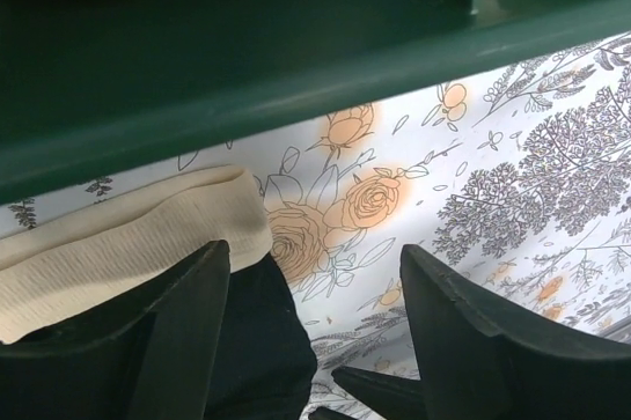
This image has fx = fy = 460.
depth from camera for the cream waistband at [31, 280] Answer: 14.2 cm
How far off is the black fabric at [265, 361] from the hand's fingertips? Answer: 8.1 cm
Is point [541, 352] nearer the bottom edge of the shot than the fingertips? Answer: yes
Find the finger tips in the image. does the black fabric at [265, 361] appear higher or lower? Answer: lower
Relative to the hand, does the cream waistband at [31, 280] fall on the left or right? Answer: left
